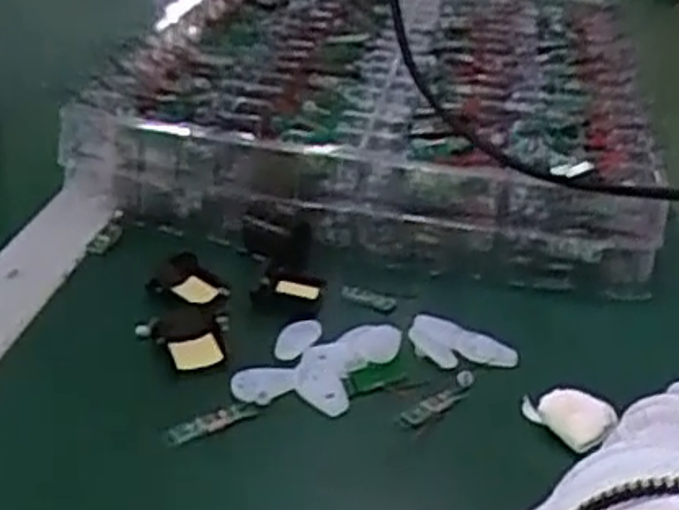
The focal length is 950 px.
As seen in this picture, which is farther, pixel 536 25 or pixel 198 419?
pixel 536 25

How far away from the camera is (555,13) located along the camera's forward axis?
980 mm

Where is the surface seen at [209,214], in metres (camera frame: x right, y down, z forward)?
(-0.089, -0.027, 0.657)

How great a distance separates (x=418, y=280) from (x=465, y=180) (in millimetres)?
72

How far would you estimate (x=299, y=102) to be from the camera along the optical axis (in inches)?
28.12

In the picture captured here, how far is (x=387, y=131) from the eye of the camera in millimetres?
670

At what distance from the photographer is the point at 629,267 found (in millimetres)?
610

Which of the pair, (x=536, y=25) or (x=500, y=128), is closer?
(x=500, y=128)

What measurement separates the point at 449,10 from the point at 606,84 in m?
0.258

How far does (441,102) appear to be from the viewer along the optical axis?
748 millimetres

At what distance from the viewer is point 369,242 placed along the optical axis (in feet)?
2.122

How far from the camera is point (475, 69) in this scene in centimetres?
82.5

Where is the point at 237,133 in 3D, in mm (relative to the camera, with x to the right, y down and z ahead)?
(-66, -79, 627)

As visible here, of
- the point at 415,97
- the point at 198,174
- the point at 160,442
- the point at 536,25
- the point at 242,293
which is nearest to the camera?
the point at 160,442

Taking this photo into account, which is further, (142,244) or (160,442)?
(142,244)

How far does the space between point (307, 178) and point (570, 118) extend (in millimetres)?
219

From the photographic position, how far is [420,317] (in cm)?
55.4

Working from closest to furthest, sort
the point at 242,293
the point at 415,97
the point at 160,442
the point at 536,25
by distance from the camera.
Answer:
1. the point at 160,442
2. the point at 242,293
3. the point at 415,97
4. the point at 536,25

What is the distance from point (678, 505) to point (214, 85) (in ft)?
1.889

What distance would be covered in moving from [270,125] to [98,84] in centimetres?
12.1

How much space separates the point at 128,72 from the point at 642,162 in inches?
14.55

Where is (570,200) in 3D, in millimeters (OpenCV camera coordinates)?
(149, -35, 609)

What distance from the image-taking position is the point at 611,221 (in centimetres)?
60.9
